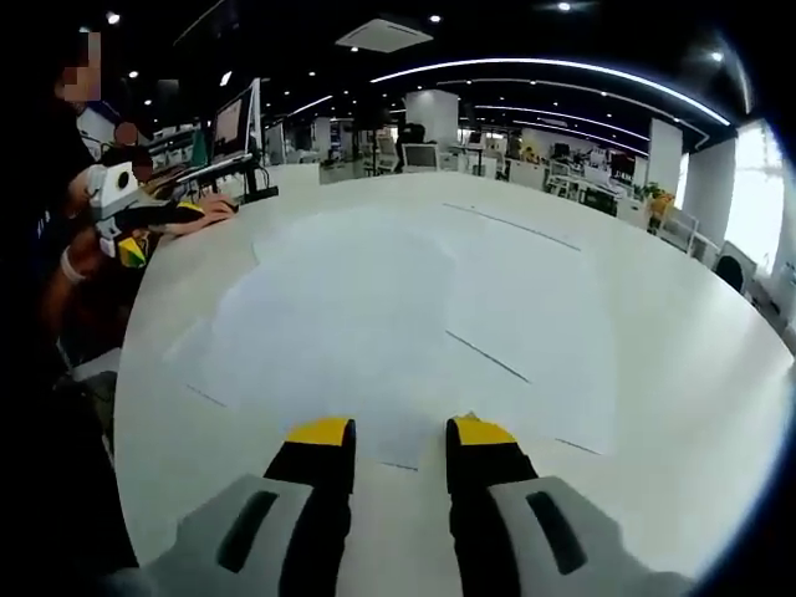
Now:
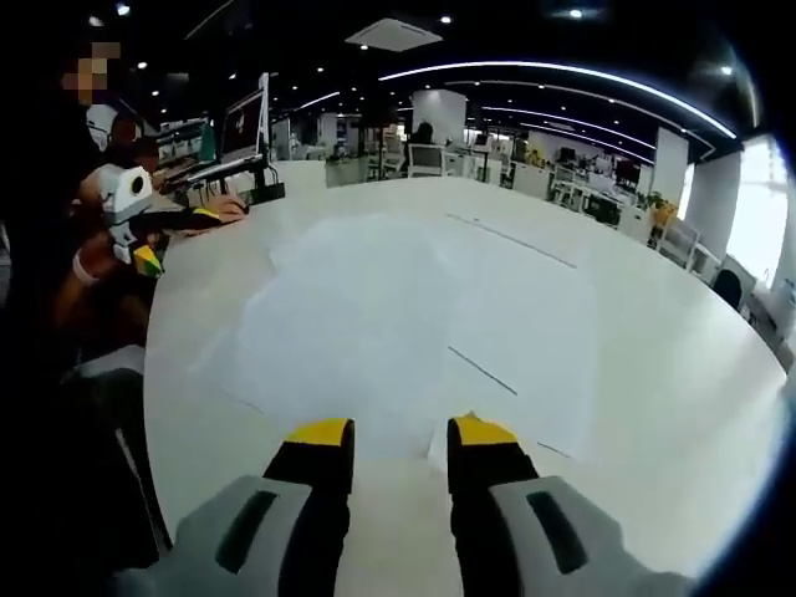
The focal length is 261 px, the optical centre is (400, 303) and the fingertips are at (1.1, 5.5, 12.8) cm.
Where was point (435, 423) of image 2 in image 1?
[431, 419]
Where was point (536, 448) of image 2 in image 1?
[553, 444]
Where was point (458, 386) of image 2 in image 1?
[458, 374]
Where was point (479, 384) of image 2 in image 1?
[484, 371]
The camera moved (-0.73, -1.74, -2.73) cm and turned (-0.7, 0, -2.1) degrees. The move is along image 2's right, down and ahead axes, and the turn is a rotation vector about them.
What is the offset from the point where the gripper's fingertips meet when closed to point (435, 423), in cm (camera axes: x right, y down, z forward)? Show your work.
In image 1: (431, 419)
Lens distortion: small
With the camera's turn undone = (431, 419) rotated by (0.7, 0, 2.1) degrees = (427, 416)
Disparity in x = 427 - 435 = -8 px, too small to triangulate
Estimated depth: about 15.6 cm
Right of the camera: about 2.3 cm
Down from the camera: about 7.8 cm
From the fingertips = (right, down, depth) - fingertips = (2.3, 7.8, 15.6) - (1.1, 5.5, 12.8) = (1.2, 2.3, 2.8) cm
Between the fingers? no
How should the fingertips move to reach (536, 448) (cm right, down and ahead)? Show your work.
In image 1: (553, 444)
Lens distortion: too large to triangulate
Estimated depth: about 13.5 cm
Right of the camera: about 9.0 cm
Down from the camera: about 9.6 cm
From the fingertips = (right, down, depth) - fingertips = (9.0, 9.6, 13.5) - (1.1, 5.5, 12.8) = (7.9, 4.1, 0.7) cm
Between the fingers? no
